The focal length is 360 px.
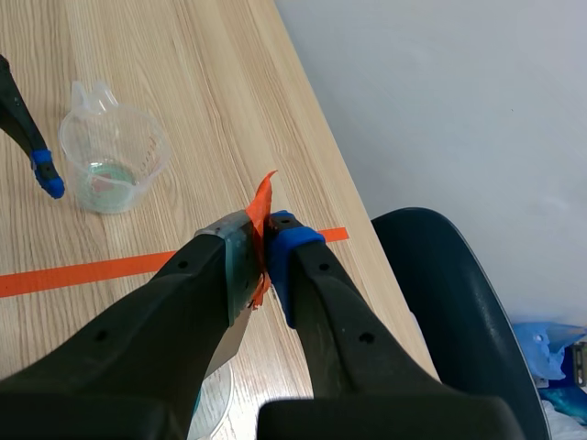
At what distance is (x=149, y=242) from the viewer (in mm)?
399

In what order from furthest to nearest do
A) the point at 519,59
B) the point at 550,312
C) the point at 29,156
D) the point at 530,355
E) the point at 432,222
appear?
1. the point at 530,355
2. the point at 550,312
3. the point at 519,59
4. the point at 432,222
5. the point at 29,156

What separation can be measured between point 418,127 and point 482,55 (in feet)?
0.808

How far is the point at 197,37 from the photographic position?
0.592 meters

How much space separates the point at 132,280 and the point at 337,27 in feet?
2.553

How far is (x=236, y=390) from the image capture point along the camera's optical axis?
0.376 meters

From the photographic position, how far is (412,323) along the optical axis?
555 mm

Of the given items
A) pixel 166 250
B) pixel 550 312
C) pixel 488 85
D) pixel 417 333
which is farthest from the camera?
pixel 550 312

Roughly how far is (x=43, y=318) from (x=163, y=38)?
0.436 m

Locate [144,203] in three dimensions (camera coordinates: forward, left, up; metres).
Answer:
(0.416, 0.179, 0.016)

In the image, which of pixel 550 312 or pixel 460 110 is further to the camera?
pixel 550 312

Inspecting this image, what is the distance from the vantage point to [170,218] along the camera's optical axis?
424mm

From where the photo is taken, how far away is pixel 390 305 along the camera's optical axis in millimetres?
548

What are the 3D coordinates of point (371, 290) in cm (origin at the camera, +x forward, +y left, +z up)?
(54.2, -10.9, -10.9)

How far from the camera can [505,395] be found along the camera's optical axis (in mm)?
520

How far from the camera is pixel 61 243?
35.1 cm

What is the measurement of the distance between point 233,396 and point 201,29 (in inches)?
22.33

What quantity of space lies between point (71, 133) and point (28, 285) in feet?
0.474

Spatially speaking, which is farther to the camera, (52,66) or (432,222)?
(432,222)

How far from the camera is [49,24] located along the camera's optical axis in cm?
45.5

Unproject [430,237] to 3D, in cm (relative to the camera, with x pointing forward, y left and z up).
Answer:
(60.0, -22.0, -3.3)

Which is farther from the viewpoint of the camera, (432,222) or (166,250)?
(432,222)

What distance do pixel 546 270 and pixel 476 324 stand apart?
44.16 inches
